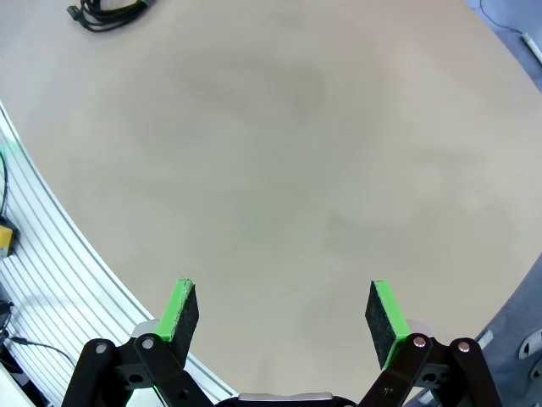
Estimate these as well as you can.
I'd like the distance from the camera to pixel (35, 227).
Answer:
Around 0.508 m
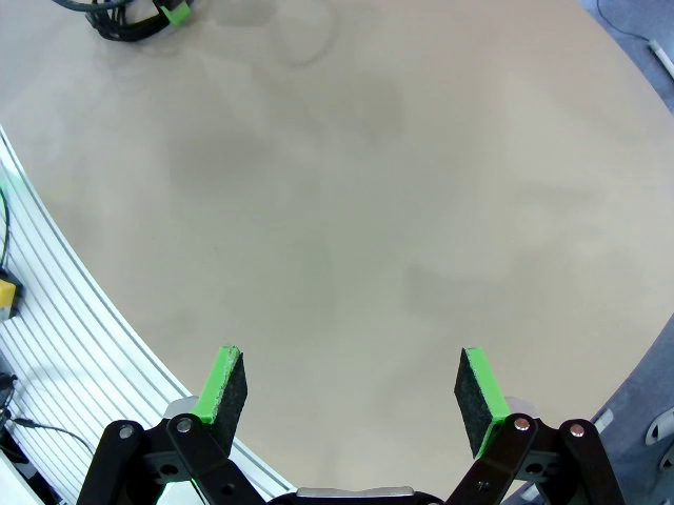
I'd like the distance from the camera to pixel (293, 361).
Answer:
Around 0.337 m
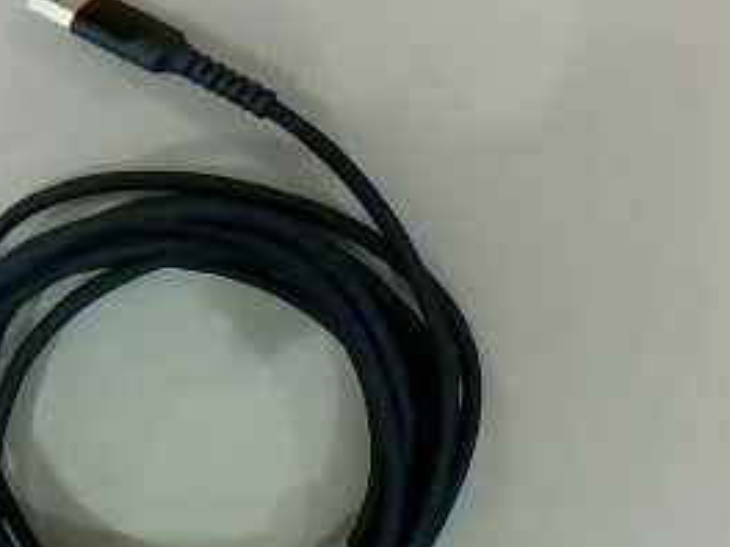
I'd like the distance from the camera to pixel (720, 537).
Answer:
Around 0.240 m
